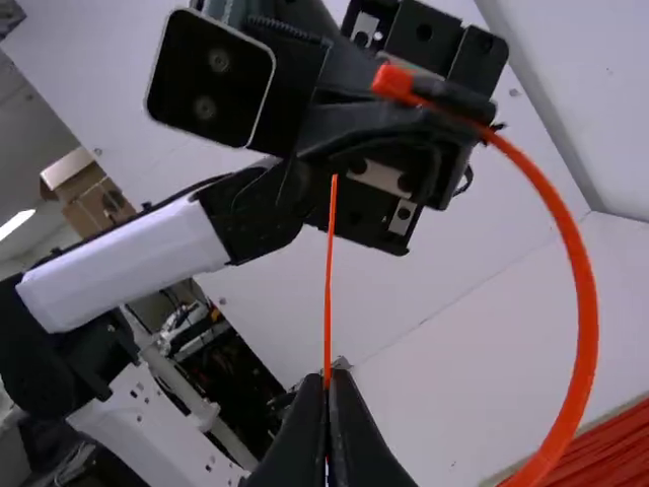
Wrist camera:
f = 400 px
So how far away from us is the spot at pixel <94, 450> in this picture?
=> 156.5 centimetres
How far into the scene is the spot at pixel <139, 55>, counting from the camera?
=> 74.7 centimetres
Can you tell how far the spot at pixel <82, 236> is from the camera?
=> 255.8 centimetres
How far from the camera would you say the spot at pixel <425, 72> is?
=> 16.1 centimetres
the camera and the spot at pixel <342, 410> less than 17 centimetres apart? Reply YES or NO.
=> YES
